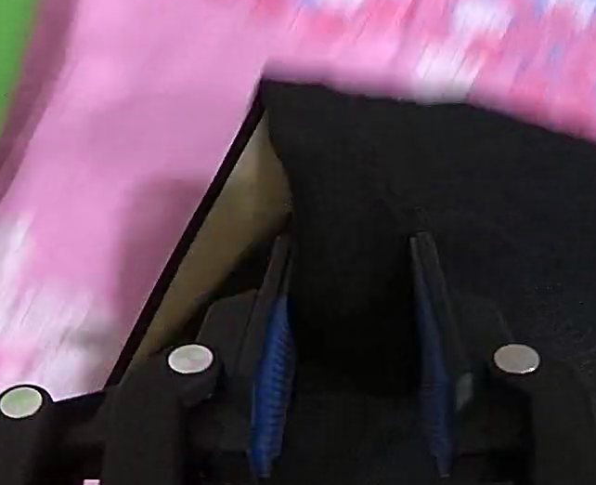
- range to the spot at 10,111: 260 millimeters
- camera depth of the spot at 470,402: 78 millimeters
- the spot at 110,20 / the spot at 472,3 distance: 216 millimeters
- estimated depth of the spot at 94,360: 219 millimeters
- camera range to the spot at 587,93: 291 millimeters
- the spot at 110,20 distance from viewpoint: 288 millimeters
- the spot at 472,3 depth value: 313 millimeters
